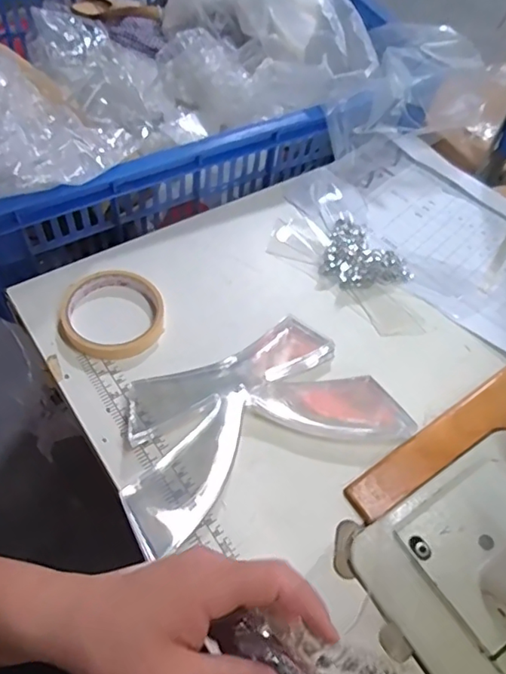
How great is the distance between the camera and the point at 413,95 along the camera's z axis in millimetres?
645

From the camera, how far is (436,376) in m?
0.505

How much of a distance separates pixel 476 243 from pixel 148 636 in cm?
52.1

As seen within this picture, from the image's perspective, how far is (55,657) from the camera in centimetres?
25.3

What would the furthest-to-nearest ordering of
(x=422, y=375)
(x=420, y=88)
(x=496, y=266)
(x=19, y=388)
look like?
(x=19, y=388) → (x=420, y=88) → (x=496, y=266) → (x=422, y=375)

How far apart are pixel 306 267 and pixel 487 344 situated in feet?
0.624

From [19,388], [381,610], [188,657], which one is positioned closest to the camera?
[188,657]

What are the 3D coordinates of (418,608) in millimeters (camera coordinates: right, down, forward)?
(116, 190, 381)

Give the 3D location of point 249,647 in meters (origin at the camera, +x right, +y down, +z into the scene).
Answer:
(-0.002, 0.156, 0.272)

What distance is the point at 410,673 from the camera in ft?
1.195

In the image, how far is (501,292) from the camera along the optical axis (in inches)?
22.36

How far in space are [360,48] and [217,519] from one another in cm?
55.8

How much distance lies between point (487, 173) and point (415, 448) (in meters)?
0.400

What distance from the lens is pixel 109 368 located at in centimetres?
46.8

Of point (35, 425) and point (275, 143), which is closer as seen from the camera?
point (275, 143)

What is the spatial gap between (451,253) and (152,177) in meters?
0.325

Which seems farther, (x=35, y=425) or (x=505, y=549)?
(x=35, y=425)

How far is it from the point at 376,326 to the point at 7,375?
975mm

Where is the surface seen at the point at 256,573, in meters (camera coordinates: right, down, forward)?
(0.001, 0.112, 0.257)

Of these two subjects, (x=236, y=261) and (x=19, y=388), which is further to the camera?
(x=19, y=388)

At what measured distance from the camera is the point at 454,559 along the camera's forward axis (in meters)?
0.390

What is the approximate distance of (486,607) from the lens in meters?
0.374

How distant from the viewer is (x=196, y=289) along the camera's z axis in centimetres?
51.8
